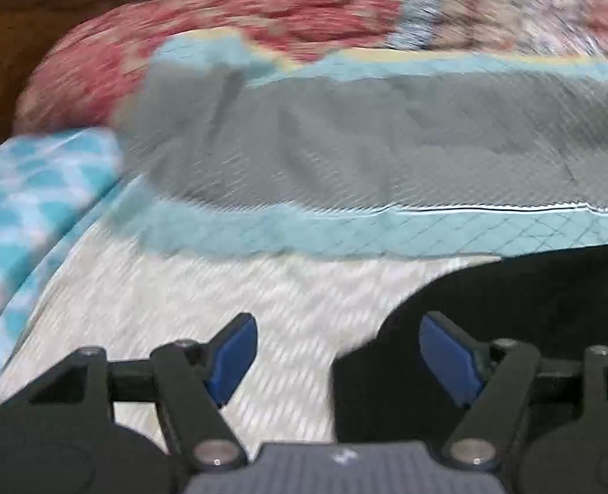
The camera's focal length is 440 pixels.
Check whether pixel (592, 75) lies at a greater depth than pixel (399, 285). Yes.
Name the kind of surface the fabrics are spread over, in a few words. Apparently a bed
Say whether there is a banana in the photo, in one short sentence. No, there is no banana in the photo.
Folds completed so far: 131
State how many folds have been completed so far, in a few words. 131 folds
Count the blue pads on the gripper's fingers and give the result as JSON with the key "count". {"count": 2}
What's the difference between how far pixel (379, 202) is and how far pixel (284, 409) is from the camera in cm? From the viewpoint, pixel (379, 202) is farther than pixel (284, 409) by approximately 19.7 cm.
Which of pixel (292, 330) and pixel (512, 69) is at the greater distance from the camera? Out of pixel (292, 330) and pixel (512, 69), the one further from the camera is pixel (512, 69).
